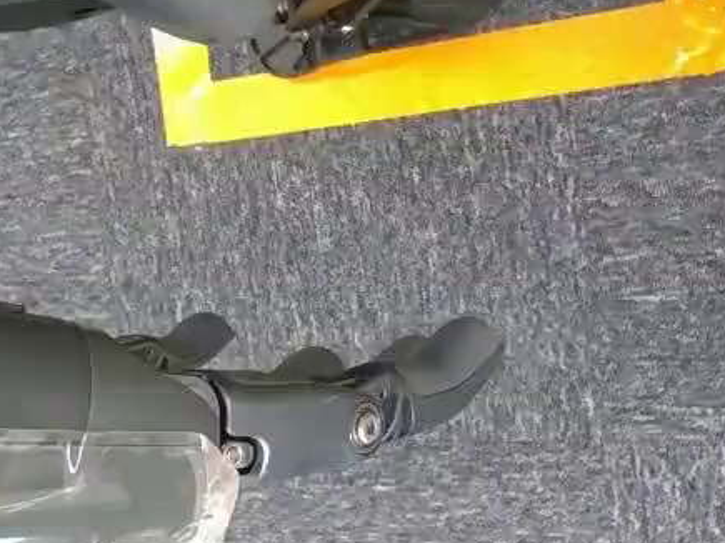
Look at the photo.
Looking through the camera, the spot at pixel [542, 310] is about 24 in away.
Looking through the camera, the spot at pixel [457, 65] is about 23 in away.
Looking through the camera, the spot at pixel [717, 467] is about 23 in away.
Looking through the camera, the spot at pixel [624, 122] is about 22 in away.
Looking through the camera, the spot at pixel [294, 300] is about 26 in away.
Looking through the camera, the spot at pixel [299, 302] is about 26 in away.
